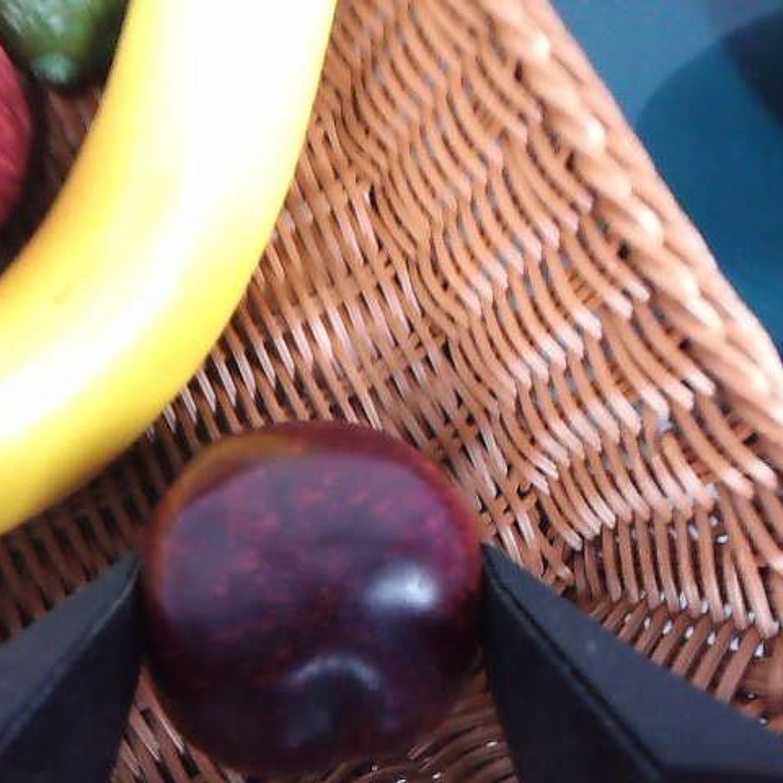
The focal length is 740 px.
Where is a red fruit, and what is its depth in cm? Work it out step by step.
Location: (310, 583)
Opposite edges: (146, 609), (478, 585)
Apparent size = √((478 - 146)² + (609 - 585)²) = 333 px
True size ≈ 4.9 cm
Depth = focal length · true size / apparent size = 740 · 4.9 / 333 = 10.9 cm
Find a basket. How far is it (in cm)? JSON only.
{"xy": [485, 284], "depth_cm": 16.9}
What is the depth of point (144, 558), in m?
0.114
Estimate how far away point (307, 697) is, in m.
0.102
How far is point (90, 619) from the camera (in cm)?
9.7
